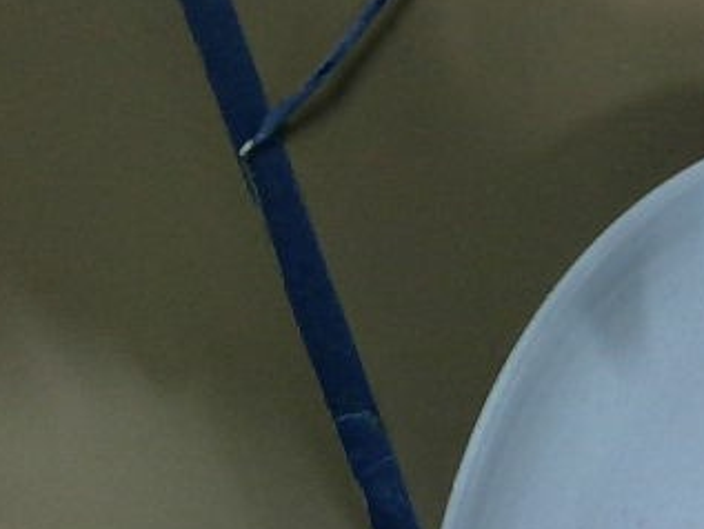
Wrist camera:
depth of point (x=427, y=192):
22.3 cm
point (x=698, y=261) depth from viewpoint:
20.5 cm
estimated depth of point (x=540, y=503):
20.7 cm
farther from camera (point (x=332, y=518) vs point (x=594, y=267)):
point (x=332, y=518)
line length point (x=698, y=261) to point (x=21, y=367):
14.0 cm
distance from point (x=594, y=267) to point (x=427, y=192):
4.6 cm
point (x=678, y=481) camera range:
21.6 cm
